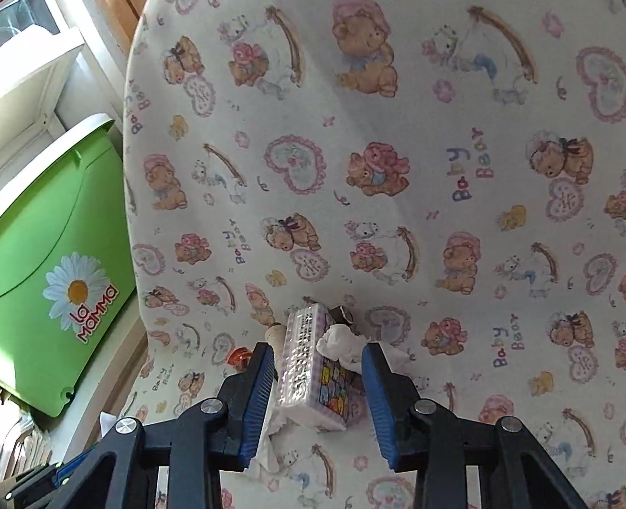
If you measured from the camera, would pixel (301, 130) or pixel (437, 393) be closer? Tell me briefly. -> It looks like pixel (301, 130) is nearer.
How far is pixel (152, 274) from where the picture was taken? (Unit: cm) Tell me briefly. -> It's 23.7 centimeters away.
hey which is further back, pixel (369, 255) or pixel (411, 406)
Tell me briefly. -> Pixel (369, 255).
